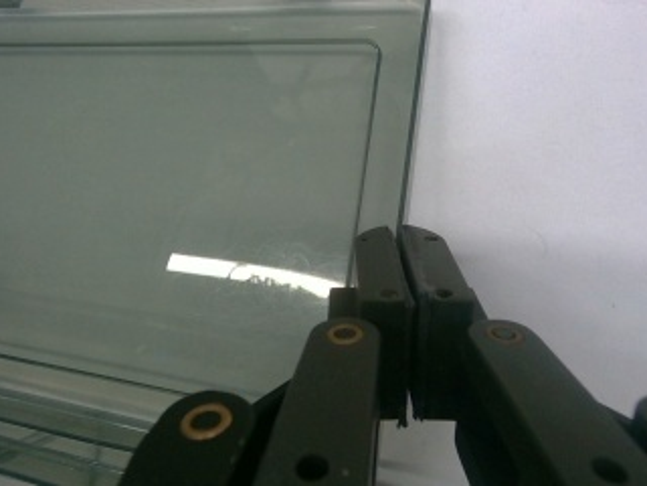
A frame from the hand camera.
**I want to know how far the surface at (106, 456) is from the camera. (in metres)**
Maybe 0.144 m.

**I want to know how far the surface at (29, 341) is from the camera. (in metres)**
Maybe 0.169 m.

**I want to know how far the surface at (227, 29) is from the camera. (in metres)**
Maybe 0.144 m.

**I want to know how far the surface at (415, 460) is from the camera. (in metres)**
Maybe 0.127 m.

